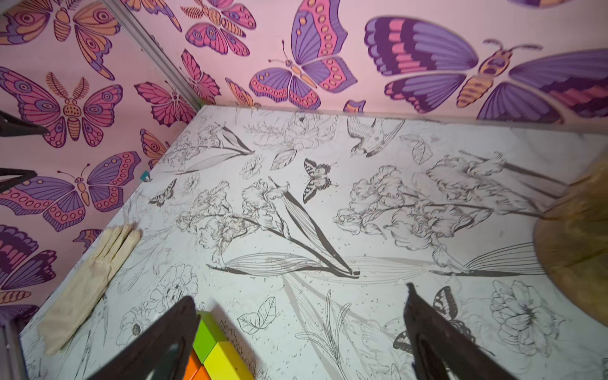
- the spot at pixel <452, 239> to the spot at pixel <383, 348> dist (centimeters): 15
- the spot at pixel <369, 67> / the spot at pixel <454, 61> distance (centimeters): 13
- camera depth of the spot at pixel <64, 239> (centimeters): 58
